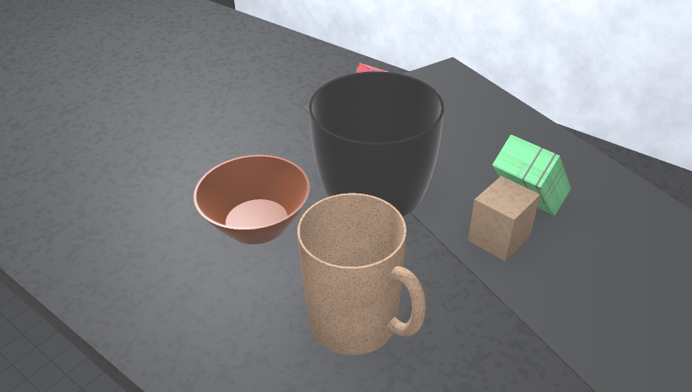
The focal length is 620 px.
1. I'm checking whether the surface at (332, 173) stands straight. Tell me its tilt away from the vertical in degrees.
5
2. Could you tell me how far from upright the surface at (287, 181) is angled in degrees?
30
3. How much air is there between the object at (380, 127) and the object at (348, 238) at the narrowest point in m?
0.066
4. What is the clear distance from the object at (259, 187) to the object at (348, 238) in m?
0.058
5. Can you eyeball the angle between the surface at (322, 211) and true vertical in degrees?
0
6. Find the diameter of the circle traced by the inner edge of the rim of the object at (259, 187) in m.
0.105
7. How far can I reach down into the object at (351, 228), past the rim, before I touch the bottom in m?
0.099
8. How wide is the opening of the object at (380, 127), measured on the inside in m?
0.121
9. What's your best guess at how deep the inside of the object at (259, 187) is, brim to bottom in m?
0.039
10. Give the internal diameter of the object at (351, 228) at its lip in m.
0.077
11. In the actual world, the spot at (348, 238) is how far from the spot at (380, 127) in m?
0.191
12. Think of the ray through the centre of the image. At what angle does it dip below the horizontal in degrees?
41
